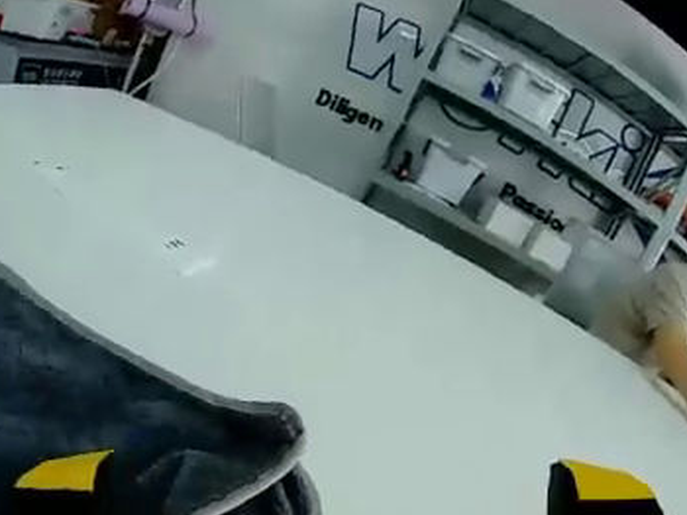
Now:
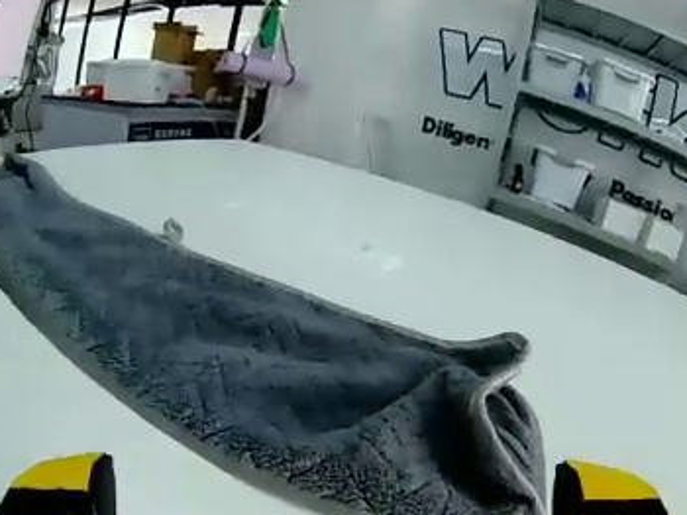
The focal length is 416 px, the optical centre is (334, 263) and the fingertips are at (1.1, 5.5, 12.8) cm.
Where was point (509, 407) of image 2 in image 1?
[284, 501]
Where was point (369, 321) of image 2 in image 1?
[123, 357]
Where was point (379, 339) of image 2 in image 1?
[126, 385]
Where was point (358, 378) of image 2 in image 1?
[73, 448]
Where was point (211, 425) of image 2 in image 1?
out of view
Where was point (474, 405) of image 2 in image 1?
out of view
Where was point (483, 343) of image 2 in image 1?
[259, 408]
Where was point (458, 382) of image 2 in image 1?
[177, 493]
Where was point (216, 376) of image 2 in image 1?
out of view
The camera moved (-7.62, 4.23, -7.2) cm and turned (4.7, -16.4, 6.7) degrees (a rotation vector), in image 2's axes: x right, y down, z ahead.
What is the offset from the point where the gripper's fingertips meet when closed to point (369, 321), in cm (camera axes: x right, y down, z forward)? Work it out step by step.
Match in image 1: (123, 357)
Lens distortion: too large to triangulate
Estimated depth ≈ 31.0 cm
Right of the camera = (x - centre x) × depth / focal length = (369 - 334) × 31.0 / 416 = 2.6 cm
Down from the camera = (y - centre y) × depth / focal length = (321 - 263) × 31.0 / 416 = 4.3 cm
Offset = (right, down, depth) - fingertips = (2.6, 4.3, 31.0) - (1.1, 5.5, 12.8) = (1.5, -1.2, 18.2) cm
Between the fingers? no
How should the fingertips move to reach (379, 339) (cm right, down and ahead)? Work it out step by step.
Match in image 1: (126, 385)
Lens distortion: too large to triangulate
Estimated depth ≈ 28.6 cm
Right of the camera = (x - centre x) × depth / focal length = (379 - 334) × 28.6 / 416 = 3.1 cm
Down from the camera = (y - centre y) × depth / focal length = (339 - 263) × 28.6 / 416 = 5.2 cm
Offset = (right, down, depth) - fingertips = (3.1, 5.2, 28.6) - (1.1, 5.5, 12.8) = (2.0, -0.3, 15.8) cm
Between the fingers? no
